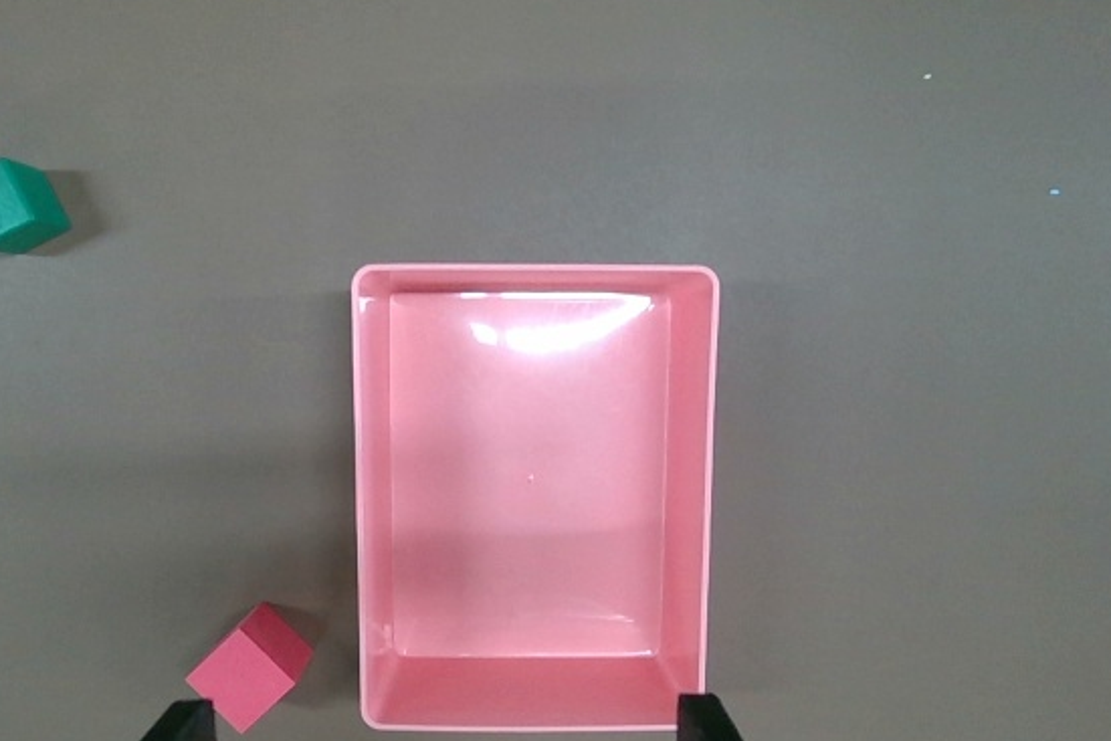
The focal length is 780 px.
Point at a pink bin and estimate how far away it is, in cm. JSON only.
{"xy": [538, 396], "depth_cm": 61.2}
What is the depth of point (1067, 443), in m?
0.61
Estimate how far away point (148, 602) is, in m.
0.64
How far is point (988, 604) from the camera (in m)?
0.63
